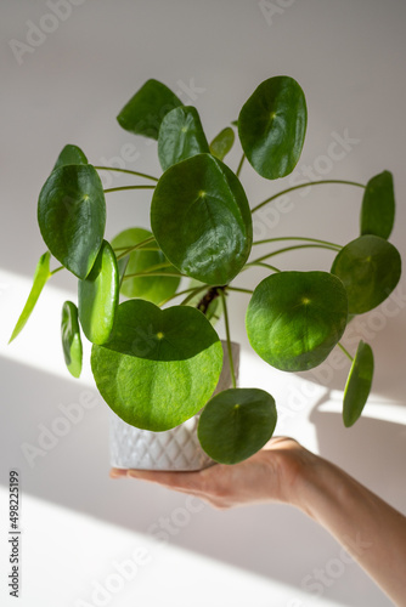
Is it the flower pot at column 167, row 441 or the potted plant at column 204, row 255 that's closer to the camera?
The potted plant
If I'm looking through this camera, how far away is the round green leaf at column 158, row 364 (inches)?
29.6 in
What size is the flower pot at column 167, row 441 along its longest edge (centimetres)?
13.5 cm
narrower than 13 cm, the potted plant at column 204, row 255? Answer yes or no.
No
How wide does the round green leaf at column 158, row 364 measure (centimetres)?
10.3 cm
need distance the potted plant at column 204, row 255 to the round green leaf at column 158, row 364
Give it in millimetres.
96 mm
